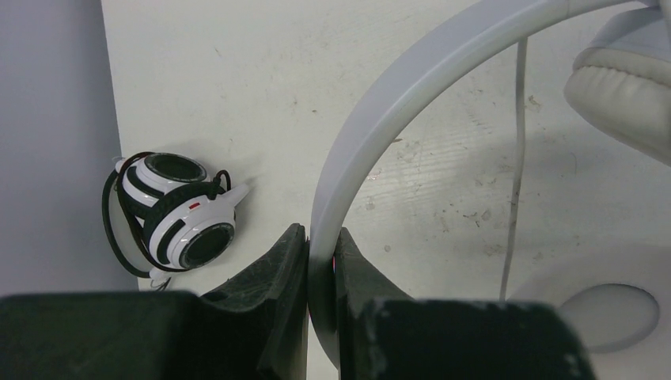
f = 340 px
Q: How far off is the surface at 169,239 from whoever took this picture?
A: 33.7 cm
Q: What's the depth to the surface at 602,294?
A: 28.3 cm
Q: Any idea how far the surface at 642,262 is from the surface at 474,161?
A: 15.3 cm
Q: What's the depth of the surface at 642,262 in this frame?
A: 27.4 cm
